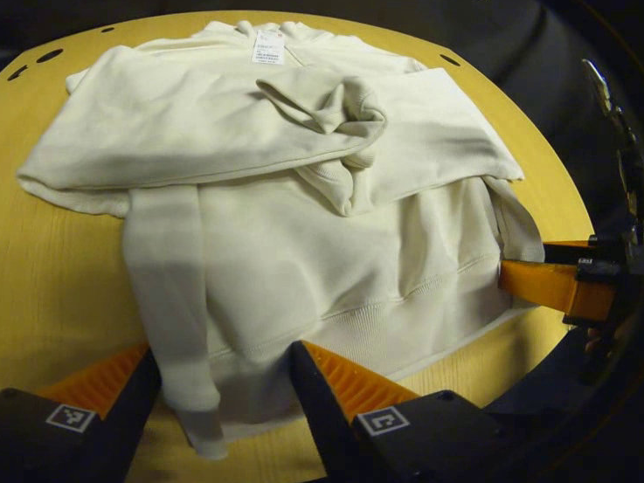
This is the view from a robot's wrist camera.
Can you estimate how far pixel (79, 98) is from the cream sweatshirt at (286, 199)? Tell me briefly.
Estimated: 229 mm.
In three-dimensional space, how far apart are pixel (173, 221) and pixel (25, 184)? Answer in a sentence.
I'd say 141 mm.
